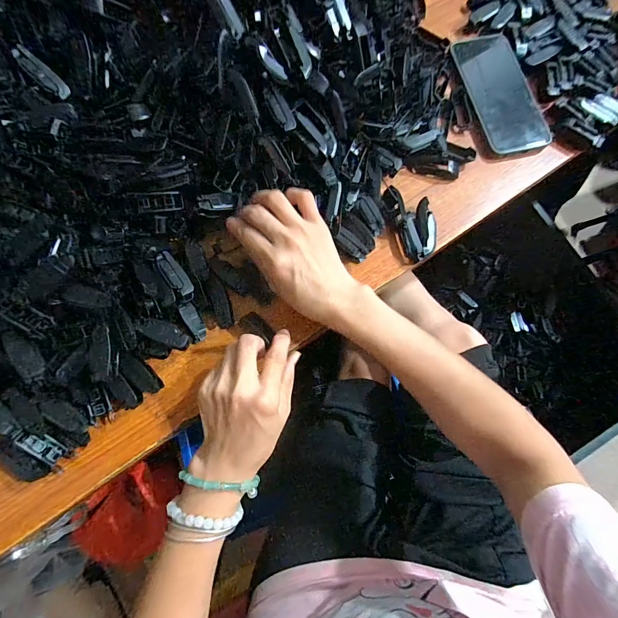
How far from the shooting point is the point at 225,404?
10.22 inches

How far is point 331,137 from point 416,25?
242mm

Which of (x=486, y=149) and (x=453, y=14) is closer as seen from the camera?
(x=486, y=149)

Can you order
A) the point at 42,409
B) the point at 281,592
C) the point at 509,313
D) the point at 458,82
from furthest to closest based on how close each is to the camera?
the point at 509,313 → the point at 458,82 → the point at 281,592 → the point at 42,409

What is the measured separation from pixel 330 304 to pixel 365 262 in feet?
0.315

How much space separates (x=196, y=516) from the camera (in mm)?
260

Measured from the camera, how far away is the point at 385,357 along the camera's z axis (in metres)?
0.288

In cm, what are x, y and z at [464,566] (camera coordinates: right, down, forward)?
(16.9, 28.0, 36.1)

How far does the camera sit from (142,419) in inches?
12.01

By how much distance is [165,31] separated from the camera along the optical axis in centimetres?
32.0

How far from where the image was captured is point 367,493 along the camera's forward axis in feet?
1.408

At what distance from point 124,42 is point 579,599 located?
56.7cm

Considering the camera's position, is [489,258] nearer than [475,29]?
No

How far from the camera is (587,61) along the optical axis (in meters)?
0.413

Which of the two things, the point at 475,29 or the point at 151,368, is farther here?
the point at 475,29

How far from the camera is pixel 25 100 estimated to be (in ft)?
1.013

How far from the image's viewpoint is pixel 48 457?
28.2cm

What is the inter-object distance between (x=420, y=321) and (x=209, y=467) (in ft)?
1.054

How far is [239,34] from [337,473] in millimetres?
506

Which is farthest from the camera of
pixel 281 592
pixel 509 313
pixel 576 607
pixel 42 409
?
pixel 509 313

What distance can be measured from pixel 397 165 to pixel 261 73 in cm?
16.8

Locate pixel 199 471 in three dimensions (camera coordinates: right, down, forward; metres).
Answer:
(-0.089, 0.132, 0.269)

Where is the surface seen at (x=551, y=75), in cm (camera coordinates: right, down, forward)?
(29.8, -28.7, 40.7)
